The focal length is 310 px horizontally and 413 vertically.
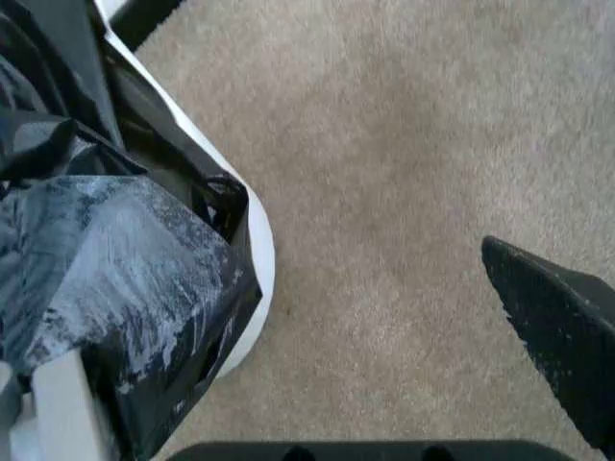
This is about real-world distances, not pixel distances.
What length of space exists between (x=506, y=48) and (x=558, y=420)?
0.971ft

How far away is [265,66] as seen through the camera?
0.445 metres

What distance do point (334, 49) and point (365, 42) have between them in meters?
0.041

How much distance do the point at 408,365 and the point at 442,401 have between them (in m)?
0.042

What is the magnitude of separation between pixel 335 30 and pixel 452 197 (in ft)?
0.736

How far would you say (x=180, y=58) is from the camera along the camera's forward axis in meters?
0.496

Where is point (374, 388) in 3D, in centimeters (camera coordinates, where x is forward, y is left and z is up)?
(34.6, -7.8, -12.9)

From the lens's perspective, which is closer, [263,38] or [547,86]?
[547,86]

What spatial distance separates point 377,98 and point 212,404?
355 mm

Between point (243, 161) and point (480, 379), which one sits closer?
point (480, 379)

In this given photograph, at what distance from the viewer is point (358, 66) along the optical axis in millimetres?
401

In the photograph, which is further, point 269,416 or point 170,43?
point 170,43

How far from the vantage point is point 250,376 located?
386mm

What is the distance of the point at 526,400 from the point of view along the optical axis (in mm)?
305

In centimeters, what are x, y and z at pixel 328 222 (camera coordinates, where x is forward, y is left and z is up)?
(38.8, -3.0, 1.0)

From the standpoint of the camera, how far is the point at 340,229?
38.2 centimetres

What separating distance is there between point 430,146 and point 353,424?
0.254 m

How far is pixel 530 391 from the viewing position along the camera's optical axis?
1.001 feet

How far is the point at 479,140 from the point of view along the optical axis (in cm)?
34.7

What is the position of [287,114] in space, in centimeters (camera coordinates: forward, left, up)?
(42.6, 2.2, 12.1)

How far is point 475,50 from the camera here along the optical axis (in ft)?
1.180
